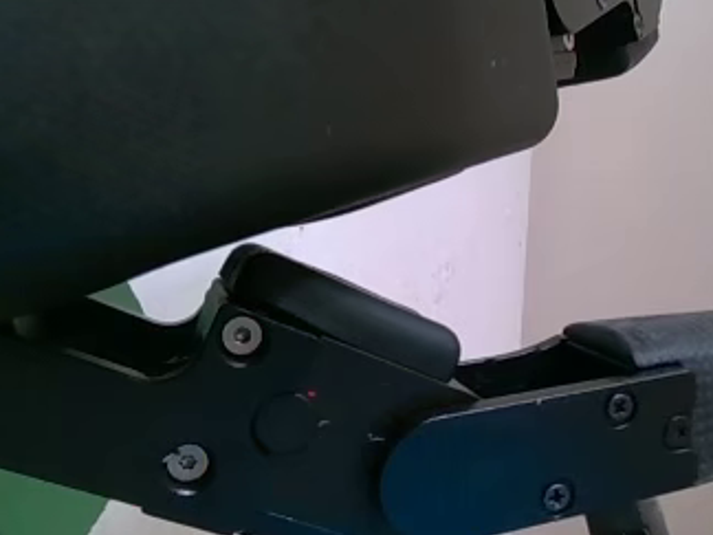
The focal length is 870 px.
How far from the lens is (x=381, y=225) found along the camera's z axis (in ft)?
1.302

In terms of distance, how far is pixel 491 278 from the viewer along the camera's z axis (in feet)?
1.840

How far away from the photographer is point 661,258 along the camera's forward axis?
0.756 meters

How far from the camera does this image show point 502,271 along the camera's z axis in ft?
1.906

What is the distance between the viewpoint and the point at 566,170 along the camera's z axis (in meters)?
0.771

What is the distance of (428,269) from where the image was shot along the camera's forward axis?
0.455 meters

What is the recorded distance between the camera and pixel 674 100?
72.8cm
